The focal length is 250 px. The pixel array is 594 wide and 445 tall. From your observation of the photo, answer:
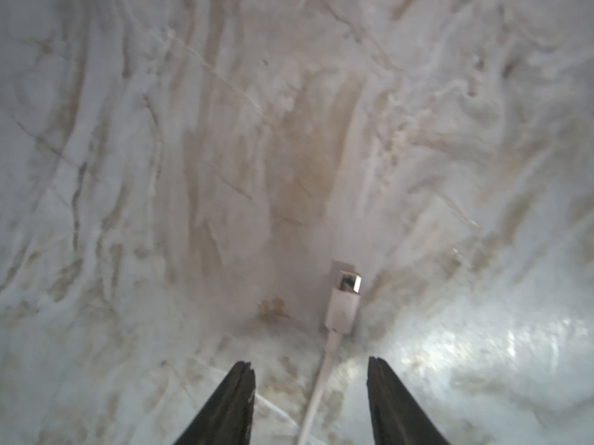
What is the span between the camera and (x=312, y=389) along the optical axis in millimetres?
107

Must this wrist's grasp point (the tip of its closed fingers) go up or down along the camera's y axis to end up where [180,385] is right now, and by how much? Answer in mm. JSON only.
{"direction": "down", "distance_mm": 18}

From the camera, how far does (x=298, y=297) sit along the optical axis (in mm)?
102

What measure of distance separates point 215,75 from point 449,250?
0.347 feet

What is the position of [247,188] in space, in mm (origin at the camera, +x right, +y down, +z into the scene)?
(-19, -12, 99)

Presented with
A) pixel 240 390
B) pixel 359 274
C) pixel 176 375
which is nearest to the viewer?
pixel 240 390

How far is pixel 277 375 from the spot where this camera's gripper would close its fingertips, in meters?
0.023

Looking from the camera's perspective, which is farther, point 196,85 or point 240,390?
point 196,85

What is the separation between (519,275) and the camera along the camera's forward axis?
0.087 m

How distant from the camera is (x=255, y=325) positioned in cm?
10.7

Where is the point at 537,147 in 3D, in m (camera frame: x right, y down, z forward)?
(0.082, -0.024, 0.081)

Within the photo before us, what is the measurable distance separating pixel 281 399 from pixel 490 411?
8.8cm

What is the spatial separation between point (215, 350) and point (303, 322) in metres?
0.042

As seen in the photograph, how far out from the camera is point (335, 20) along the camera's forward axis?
8.6 centimetres

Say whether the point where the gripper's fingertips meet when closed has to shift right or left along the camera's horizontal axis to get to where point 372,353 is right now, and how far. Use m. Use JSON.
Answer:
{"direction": "right", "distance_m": 0.025}

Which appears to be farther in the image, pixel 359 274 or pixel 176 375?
pixel 176 375

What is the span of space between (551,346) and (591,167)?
6.3 cm

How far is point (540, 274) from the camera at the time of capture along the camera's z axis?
0.086 meters

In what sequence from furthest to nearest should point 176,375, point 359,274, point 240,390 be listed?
1. point 176,375
2. point 359,274
3. point 240,390

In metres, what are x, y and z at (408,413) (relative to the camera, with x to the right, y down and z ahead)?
(0.030, 0.047, 0.062)

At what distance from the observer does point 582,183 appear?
8.0 centimetres

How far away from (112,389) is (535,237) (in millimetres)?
193

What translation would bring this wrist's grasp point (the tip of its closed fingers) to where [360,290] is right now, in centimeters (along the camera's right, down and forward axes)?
(2.0, -2.8, 0.4)

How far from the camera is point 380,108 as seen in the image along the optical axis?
3.45 inches

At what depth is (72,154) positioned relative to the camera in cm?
10.9

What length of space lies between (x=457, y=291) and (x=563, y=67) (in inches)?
3.03

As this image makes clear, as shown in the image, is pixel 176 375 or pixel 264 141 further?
pixel 176 375
